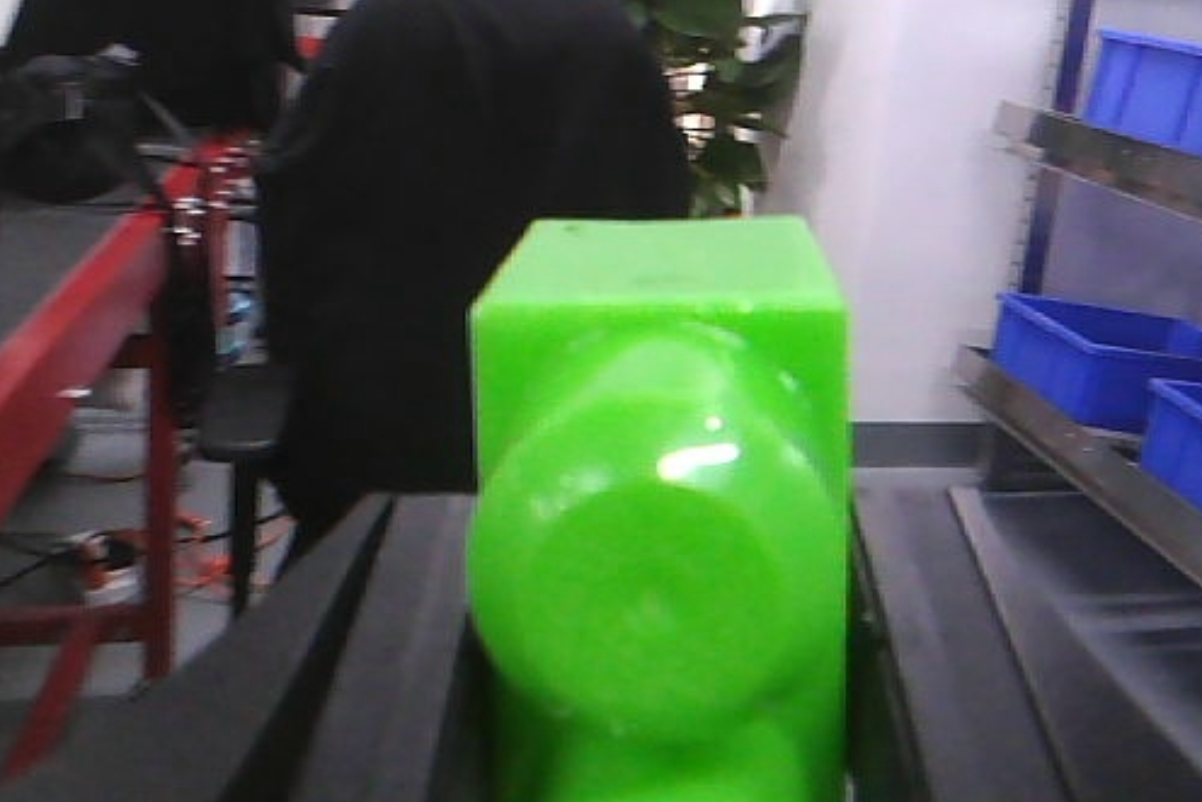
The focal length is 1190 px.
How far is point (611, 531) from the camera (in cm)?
8.0
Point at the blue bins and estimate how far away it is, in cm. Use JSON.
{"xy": [1113, 359], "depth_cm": 219.7}
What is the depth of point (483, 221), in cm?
133.7
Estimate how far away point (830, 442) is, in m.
0.09
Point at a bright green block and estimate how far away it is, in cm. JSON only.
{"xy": [657, 432], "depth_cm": 8.2}
